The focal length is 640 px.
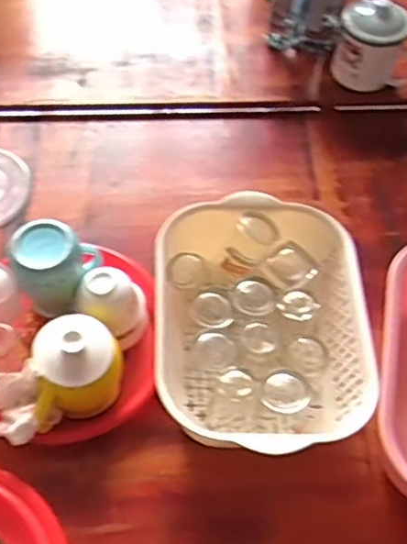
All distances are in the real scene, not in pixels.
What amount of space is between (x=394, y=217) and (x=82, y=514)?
0.558 metres

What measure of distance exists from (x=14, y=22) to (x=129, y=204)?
52.6 cm

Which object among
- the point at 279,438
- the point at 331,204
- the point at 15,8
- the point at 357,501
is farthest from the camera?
the point at 15,8

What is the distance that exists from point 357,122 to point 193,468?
581 millimetres

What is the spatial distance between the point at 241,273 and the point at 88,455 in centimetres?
27.1

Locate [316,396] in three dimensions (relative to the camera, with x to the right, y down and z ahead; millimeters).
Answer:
(129, 143, 750)

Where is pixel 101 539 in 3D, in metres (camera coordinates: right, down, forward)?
(-0.106, 0.276, 0.651)

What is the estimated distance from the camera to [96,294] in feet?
2.330

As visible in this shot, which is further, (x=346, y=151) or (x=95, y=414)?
(x=346, y=151)

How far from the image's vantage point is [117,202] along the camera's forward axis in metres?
0.853

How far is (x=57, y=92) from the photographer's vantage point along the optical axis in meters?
0.960

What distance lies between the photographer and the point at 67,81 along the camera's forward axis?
0.968 metres

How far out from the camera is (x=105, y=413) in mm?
714

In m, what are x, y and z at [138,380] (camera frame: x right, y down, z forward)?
(-0.075, 0.125, 0.737)

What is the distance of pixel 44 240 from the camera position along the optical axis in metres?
0.703

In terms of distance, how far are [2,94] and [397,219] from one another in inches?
23.94

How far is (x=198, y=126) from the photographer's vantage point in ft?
3.169

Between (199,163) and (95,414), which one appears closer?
(95,414)

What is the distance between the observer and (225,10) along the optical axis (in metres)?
1.095

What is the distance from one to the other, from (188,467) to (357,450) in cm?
18.7

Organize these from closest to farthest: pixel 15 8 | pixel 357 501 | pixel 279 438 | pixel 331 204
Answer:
pixel 279 438 → pixel 357 501 → pixel 331 204 → pixel 15 8

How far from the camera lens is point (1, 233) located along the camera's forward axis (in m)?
0.823
